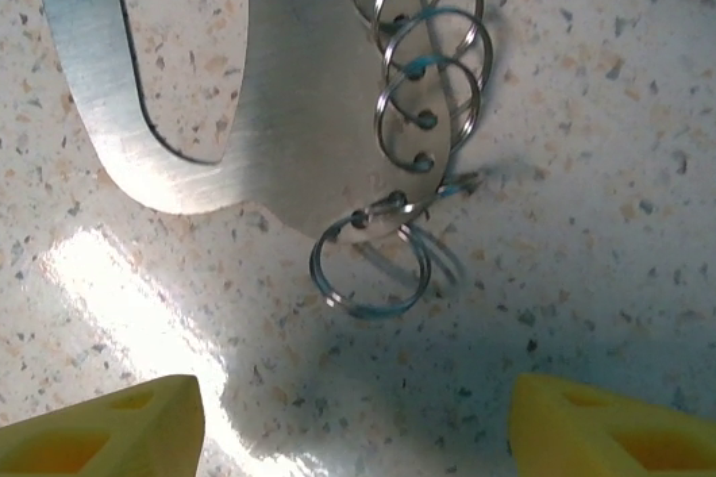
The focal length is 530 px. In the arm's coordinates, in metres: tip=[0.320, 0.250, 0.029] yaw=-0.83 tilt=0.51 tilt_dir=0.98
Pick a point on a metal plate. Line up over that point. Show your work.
Metal plate: at (304, 157)
Where the gripper would land: (365, 371)
Gap right in the image ≈ -0.012 m
Gap up in the image ≈ 0.046 m
Image right, in the arm's axes = (cos(yaw), sin(yaw)) = (cos(-0.83), sin(-0.83)) = (0.675, -0.738)
Image up, in the arm's axes = (-sin(yaw), cos(yaw)) = (0.738, 0.675)
Move = gap right × image right + gap up × image up = -0.012 × (0.675, -0.738) + 0.046 × (0.738, 0.675) = (0.026, 0.040) m
Target = tip + move = (0.320, 0.250) + (0.026, 0.040) = (0.346, 0.290) m
Length of the move = √(0.026² + 0.040²) = 0.048 m
Already lined up (within 0.02 m)? 0.048 ≥ 0.02, so no
